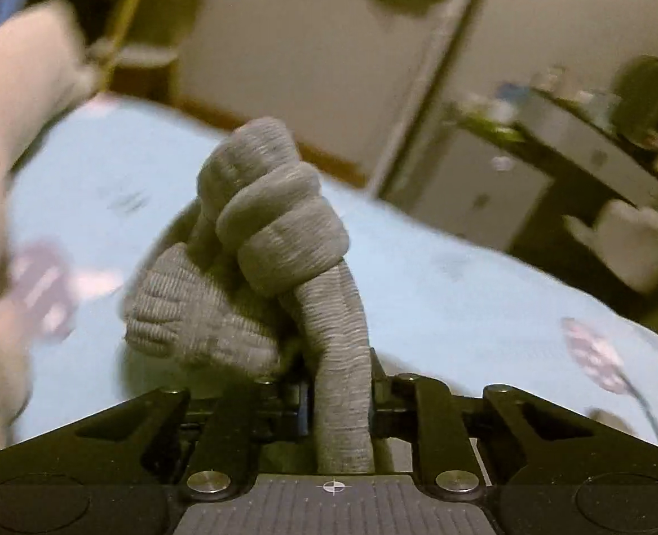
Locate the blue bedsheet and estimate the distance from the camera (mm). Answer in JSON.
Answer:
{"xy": [472, 291], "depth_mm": 501}

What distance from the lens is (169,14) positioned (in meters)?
1.54

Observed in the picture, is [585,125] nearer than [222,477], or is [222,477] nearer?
[222,477]

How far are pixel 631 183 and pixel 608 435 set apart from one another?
1688mm

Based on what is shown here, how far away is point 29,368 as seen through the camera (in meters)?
0.21

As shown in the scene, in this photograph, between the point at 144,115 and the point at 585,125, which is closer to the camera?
the point at 144,115

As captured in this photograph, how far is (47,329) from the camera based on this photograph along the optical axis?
25.3 centimetres

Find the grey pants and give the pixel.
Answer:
(269,246)

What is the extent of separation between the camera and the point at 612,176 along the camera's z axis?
4.267 ft

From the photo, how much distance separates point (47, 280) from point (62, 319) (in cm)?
4.1

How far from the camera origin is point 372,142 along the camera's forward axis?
1.81 metres

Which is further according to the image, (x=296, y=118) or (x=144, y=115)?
(x=296, y=118)

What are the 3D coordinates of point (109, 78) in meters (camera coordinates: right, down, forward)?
(-0.865, -0.729, 1.377)

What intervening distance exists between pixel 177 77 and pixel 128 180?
1.58m

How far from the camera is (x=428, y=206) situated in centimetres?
148.7

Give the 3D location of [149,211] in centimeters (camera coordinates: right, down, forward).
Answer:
(-17.8, -5.4, 39.0)

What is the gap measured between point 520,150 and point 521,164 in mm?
83

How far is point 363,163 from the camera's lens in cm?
186.4

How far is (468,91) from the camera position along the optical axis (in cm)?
157.6
